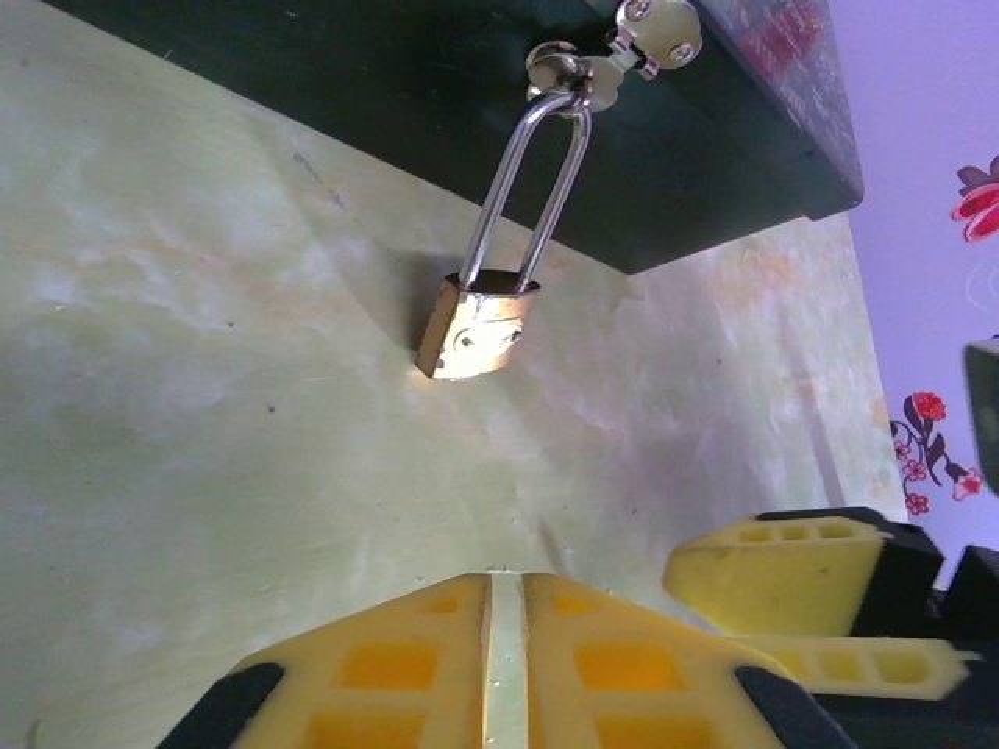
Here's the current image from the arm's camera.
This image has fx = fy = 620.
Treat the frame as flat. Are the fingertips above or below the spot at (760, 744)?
above
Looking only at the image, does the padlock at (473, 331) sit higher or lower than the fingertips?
higher
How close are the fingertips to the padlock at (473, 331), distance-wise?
around 0.069 metres
